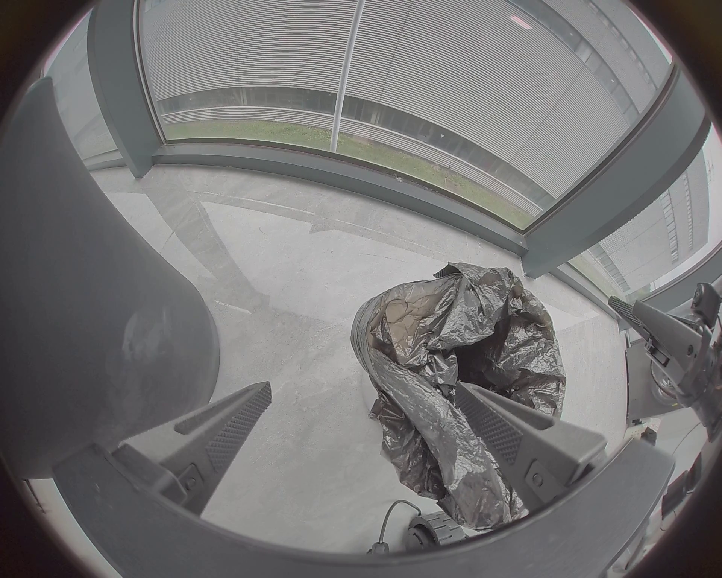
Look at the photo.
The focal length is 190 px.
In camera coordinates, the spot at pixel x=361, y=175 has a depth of 19.4 inches.
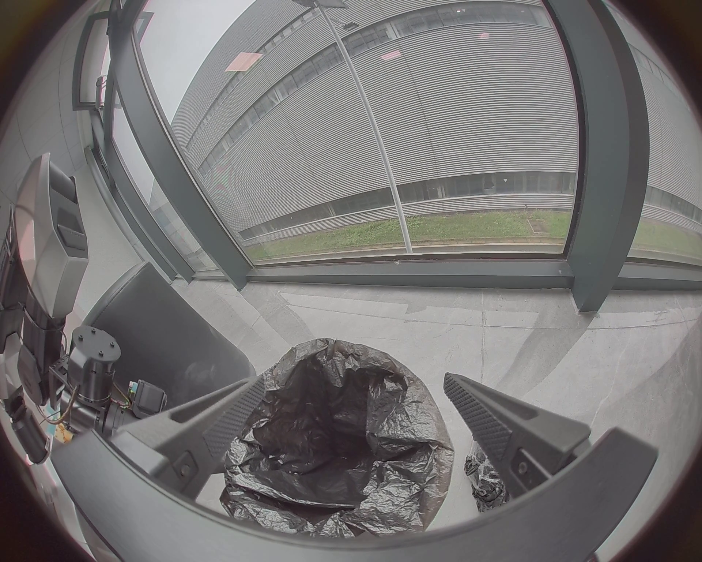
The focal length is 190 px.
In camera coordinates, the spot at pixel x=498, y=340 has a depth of 13.7 inches.
